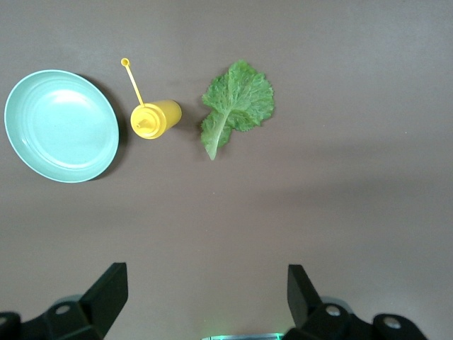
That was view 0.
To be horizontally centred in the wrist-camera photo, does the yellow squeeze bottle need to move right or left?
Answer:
Right
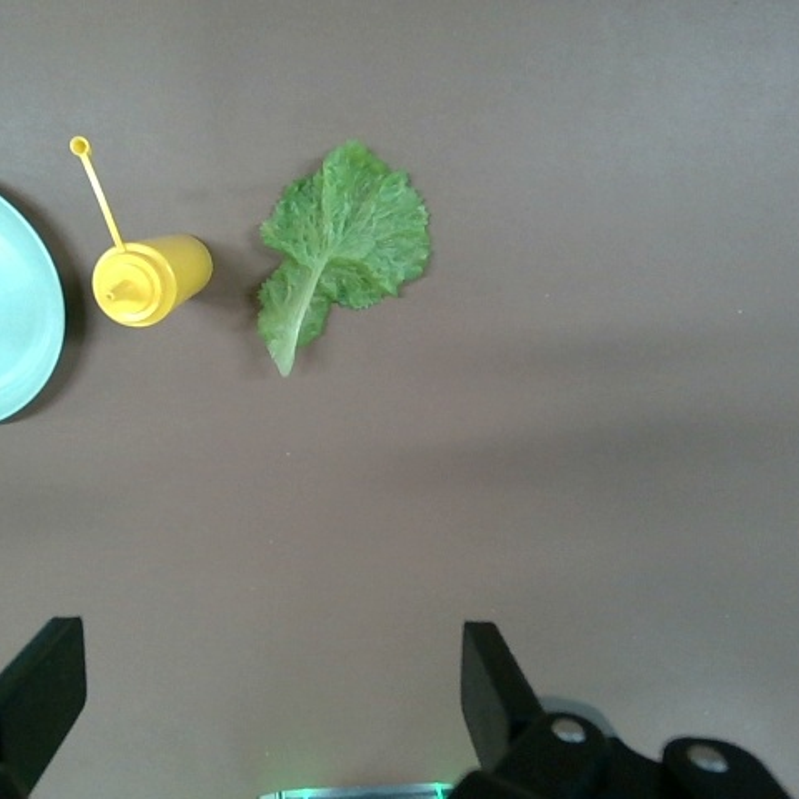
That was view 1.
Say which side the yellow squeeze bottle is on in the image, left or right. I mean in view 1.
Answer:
Left
